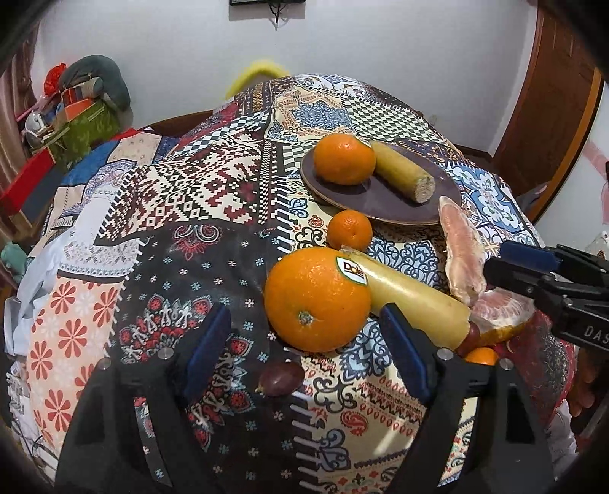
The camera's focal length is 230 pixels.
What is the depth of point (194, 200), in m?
0.199
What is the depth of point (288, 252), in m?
0.184
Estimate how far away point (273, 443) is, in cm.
9.1
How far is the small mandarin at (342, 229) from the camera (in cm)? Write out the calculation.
Physical size: about 3.6 cm
Opposite edges: (327, 228), (372, 231)
Size in pixels = sqrt((372 - 327)^2 + (231 - 228)^2) = 45 px
Depth = focal length * physical size / size in pixels = 230 * 3.6 / 45 = 18.4 cm
